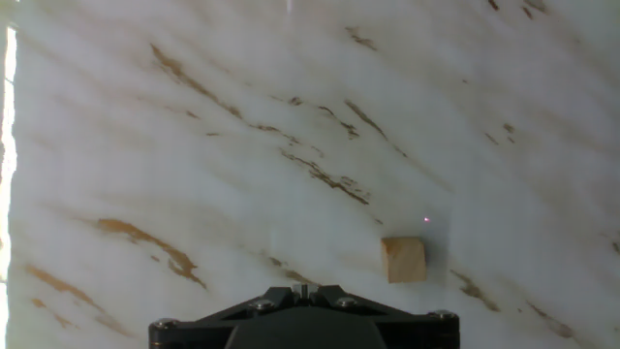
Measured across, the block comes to 3.3 cm.
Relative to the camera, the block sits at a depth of 35.6 cm.
